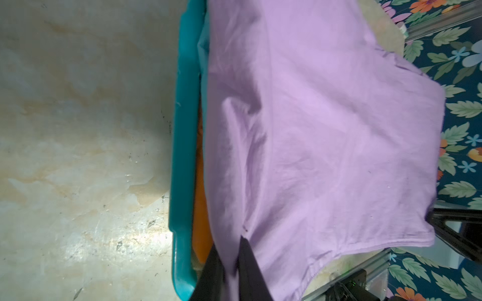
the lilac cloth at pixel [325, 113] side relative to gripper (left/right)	right
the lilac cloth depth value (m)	0.16
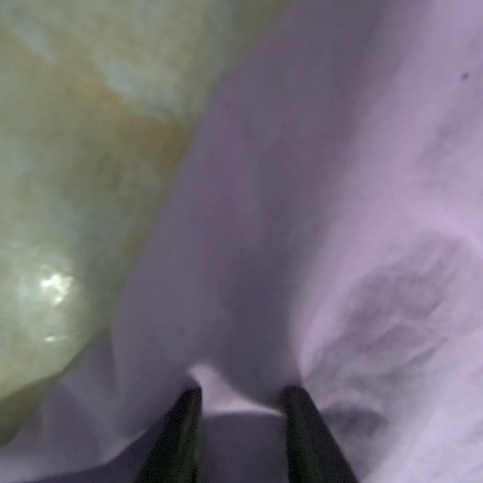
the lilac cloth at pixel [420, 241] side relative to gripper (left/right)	right
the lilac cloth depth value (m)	0.09
